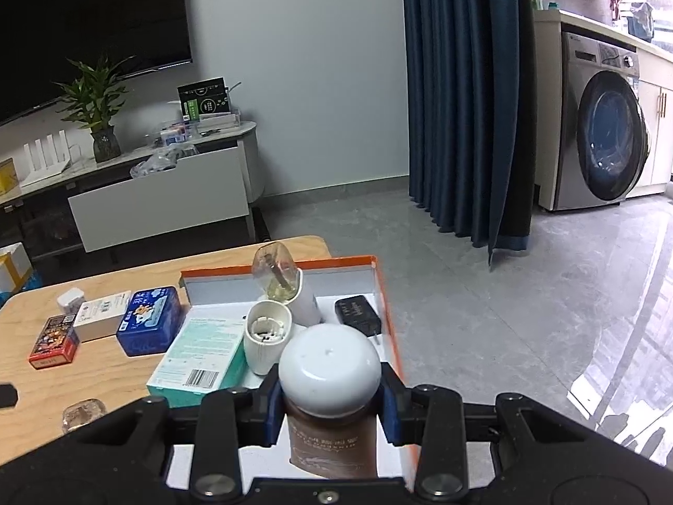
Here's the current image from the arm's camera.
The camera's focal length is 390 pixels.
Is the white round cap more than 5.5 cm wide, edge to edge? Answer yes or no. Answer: No.
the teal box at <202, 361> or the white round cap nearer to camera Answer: The white round cap.
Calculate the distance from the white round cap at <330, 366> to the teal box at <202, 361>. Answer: Roughly 25.1 cm.
